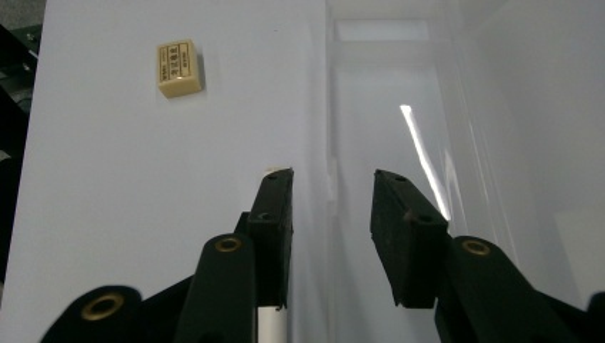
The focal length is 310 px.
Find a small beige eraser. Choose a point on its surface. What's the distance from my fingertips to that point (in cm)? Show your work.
Where the fingertips would meet: pixel (326, 189), depth ≈ 11.2 cm
Small beige eraser: pixel (177, 67), depth ≈ 18.5 cm
Forward = object depth − fingertip depth = 18.5 − 11.2 = 7.3 cm
Right of the fingertips ≈ -8.3 cm
Down from the fingertips ≈ -6.8 cm
Distance = √(forward² + right² + down²) = √(7.3² + (-8.3)² + (-6.8)²) = 13.0 cm
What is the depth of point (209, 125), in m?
0.183
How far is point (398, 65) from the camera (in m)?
0.194
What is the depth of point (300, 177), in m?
0.166
